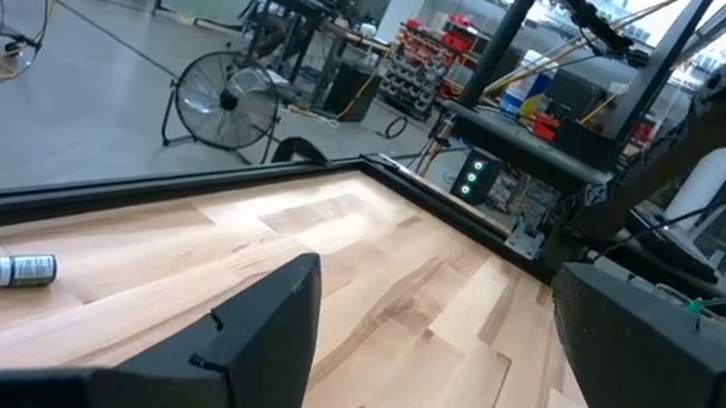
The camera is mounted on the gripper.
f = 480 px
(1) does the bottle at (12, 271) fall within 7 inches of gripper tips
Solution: no
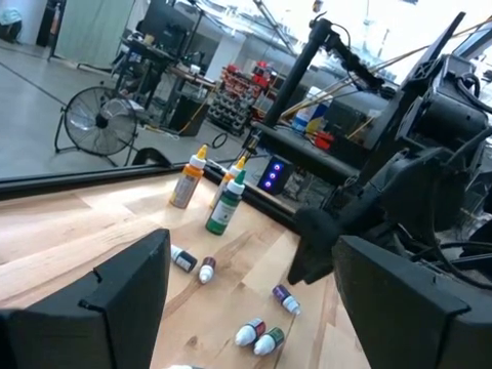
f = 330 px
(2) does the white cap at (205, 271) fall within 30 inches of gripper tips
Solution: yes
